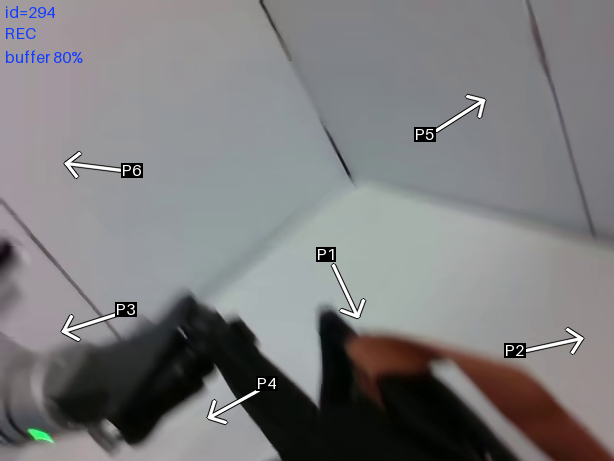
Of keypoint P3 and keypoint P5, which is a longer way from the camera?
Keypoint P3.
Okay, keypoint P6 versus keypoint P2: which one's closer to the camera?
Keypoint P2.
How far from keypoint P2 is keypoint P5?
~0.241 m.
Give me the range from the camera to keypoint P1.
~0.668 m.
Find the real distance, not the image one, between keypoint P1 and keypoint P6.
~0.390 m.
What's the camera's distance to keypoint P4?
~0.651 m.
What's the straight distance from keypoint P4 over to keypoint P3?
~0.234 m.
